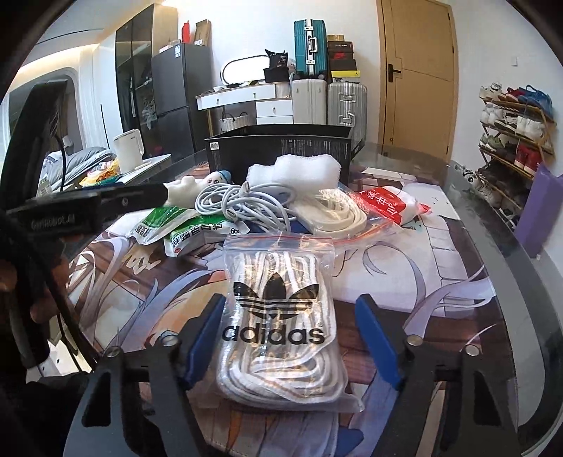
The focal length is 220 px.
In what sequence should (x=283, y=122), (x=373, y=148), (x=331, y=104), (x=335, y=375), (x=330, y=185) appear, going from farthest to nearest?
(x=283, y=122) > (x=331, y=104) > (x=373, y=148) > (x=330, y=185) > (x=335, y=375)

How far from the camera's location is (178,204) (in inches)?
8.52

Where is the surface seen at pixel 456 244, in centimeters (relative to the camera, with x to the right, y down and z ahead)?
(16.6, 0.1, 17.2)

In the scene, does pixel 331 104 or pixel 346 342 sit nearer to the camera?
pixel 346 342

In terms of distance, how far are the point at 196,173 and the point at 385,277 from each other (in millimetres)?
359

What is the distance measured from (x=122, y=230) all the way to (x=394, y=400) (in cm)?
31.4

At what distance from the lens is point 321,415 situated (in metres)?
0.076

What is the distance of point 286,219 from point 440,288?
0.129 m

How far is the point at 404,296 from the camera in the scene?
5.17 inches

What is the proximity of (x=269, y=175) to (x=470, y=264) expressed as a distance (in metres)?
0.201

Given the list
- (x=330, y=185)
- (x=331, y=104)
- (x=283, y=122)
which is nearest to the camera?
(x=330, y=185)

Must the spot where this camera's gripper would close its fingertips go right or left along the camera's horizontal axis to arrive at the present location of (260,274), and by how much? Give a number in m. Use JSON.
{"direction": "left", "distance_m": 0.019}

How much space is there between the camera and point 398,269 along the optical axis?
0.496 feet

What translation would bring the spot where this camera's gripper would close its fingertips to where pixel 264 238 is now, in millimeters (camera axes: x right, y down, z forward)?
(-19, -40, 11)

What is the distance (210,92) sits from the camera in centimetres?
167.1

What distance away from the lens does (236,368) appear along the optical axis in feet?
0.258

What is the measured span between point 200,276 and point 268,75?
209.5cm

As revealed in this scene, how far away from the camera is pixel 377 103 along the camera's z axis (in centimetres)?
181.9

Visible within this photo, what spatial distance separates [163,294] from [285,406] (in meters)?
0.118

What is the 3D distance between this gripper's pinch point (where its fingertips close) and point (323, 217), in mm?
81

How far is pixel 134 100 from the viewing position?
1.736 m

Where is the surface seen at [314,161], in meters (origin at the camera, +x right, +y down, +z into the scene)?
(0.017, -0.063, 0.157)

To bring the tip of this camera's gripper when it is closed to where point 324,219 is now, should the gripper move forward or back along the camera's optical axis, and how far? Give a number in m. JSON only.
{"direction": "forward", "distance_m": 0.049}

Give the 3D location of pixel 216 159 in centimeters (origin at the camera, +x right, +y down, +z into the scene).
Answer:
(-9.6, -10.7, 24.6)

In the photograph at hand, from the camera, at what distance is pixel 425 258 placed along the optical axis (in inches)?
6.28

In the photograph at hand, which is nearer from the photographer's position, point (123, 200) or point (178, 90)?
point (123, 200)

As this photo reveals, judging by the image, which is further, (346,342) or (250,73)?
(250,73)
